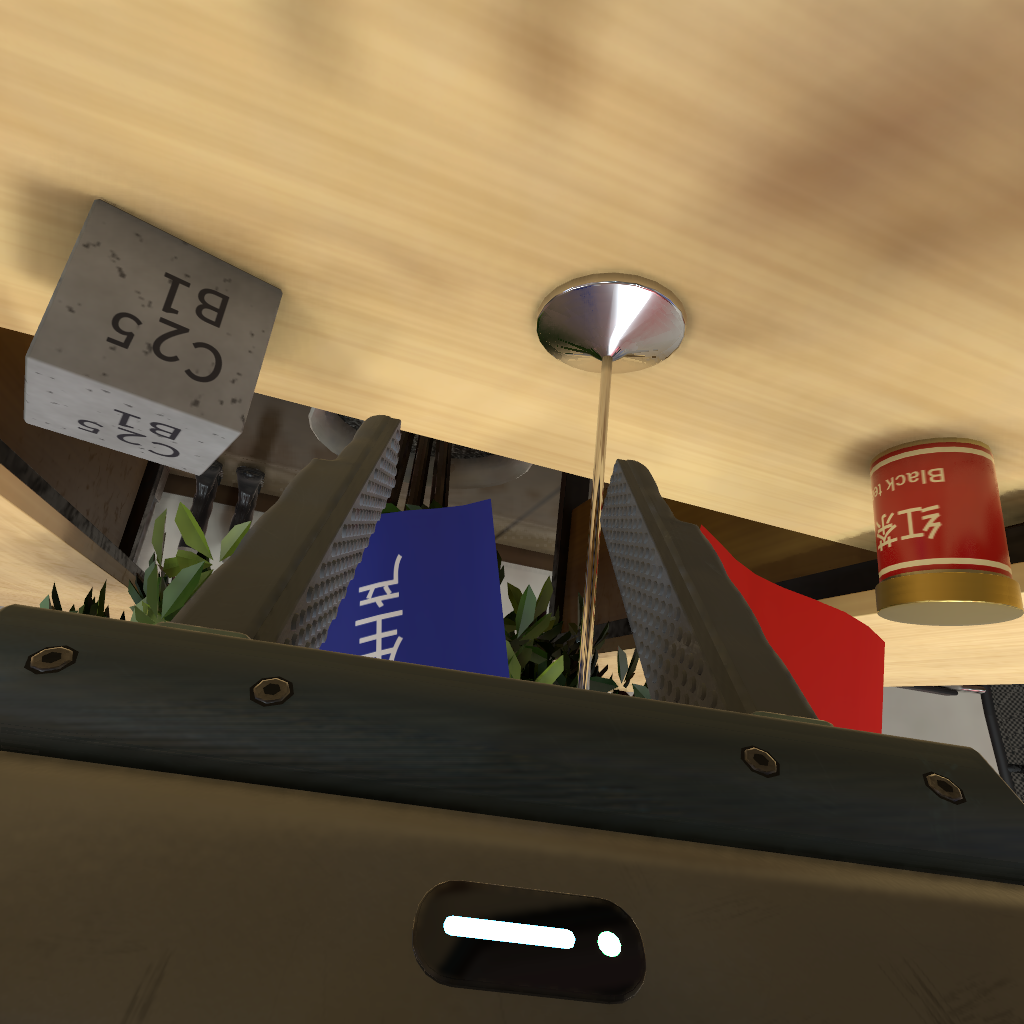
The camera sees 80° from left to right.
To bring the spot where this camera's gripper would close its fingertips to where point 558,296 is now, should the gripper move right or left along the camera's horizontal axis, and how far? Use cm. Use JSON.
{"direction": "right", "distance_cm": 2.9}

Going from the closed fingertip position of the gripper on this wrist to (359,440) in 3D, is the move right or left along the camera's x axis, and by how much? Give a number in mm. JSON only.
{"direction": "left", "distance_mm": 41}

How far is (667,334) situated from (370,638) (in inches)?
9.36

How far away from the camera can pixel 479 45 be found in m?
0.227

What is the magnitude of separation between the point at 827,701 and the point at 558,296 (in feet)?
0.851

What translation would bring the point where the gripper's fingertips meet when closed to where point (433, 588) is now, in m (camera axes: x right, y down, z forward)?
(-0.036, 0.052, 0.097)

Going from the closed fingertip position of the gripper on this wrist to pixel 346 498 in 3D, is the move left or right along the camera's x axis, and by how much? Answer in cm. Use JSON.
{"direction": "left", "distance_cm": 3.6}

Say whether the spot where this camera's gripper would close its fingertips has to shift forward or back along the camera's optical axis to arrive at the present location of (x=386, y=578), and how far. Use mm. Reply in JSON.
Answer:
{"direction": "forward", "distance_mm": 87}

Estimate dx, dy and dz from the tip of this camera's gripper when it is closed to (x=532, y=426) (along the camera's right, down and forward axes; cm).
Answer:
(2.0, -5.7, 30.0)

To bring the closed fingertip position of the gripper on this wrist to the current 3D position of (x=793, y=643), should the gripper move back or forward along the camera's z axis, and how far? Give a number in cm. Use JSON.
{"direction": "forward", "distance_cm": 12.1}

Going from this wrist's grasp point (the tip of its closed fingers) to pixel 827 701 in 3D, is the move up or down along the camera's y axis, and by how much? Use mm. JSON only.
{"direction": "down", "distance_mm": 112}

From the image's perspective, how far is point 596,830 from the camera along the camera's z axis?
0.062 metres

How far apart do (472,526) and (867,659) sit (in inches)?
8.70

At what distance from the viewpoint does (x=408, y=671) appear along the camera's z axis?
0.252ft

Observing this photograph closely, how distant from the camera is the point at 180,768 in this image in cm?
6.0

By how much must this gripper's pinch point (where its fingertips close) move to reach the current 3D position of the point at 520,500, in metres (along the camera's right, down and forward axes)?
(0.039, -0.035, 2.373)

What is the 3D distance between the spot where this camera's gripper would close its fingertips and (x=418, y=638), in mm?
121

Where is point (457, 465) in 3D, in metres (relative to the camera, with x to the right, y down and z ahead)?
(-0.120, -0.102, 1.344)

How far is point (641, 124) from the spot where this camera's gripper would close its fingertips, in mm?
160

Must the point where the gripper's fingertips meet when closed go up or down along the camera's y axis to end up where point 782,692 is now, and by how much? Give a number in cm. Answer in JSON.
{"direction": "down", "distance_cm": 4.5}
